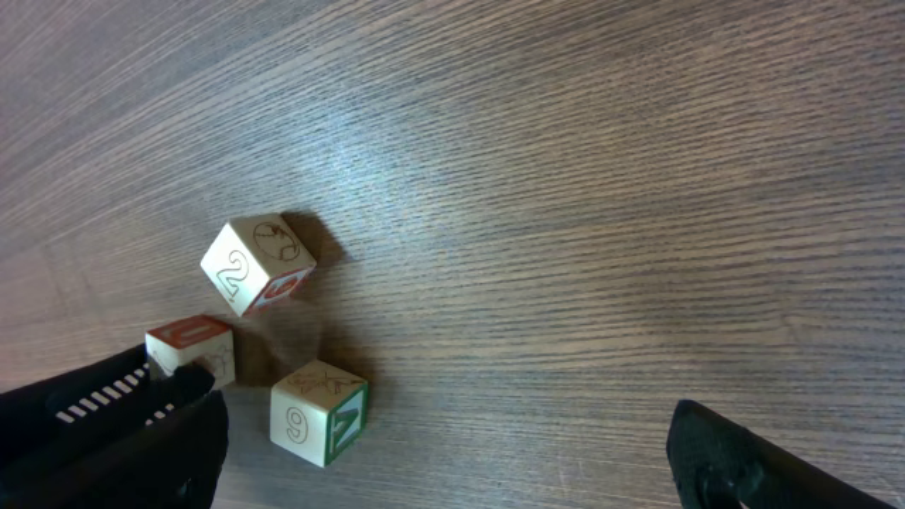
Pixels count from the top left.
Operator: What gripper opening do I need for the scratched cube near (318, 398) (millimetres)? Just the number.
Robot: 44
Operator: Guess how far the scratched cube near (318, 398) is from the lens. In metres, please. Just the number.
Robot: 0.19
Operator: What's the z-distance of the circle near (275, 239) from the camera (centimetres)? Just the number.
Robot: 19
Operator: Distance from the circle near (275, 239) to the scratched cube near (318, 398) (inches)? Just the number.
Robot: 3
